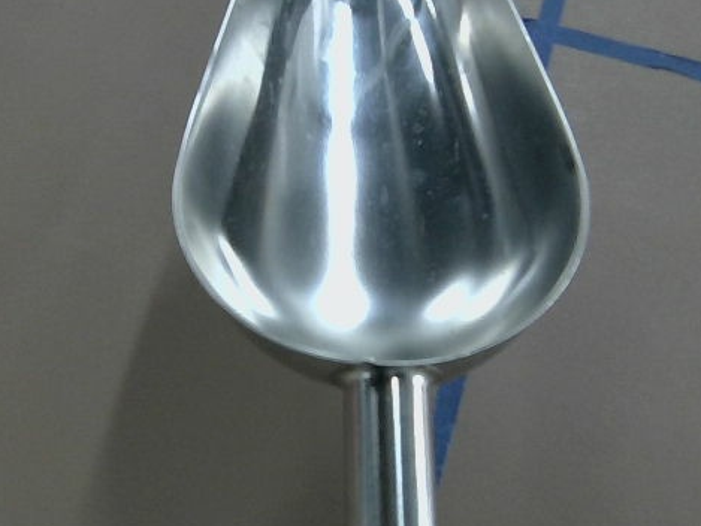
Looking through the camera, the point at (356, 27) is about 22.9cm away.
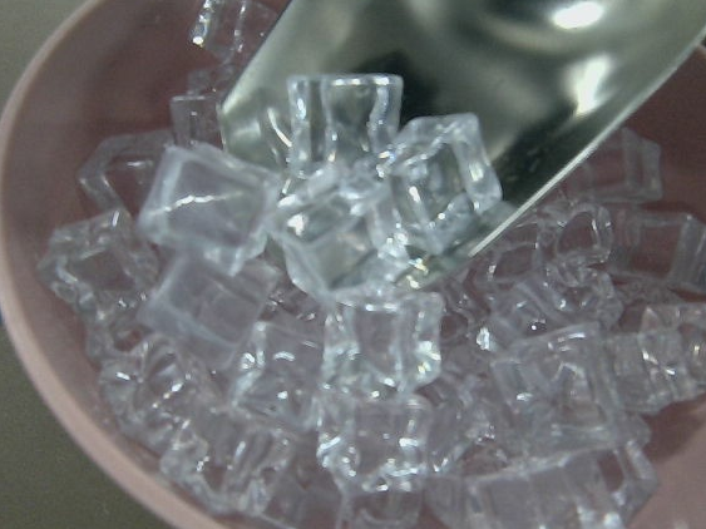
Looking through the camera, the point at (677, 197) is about 19.4cm away.
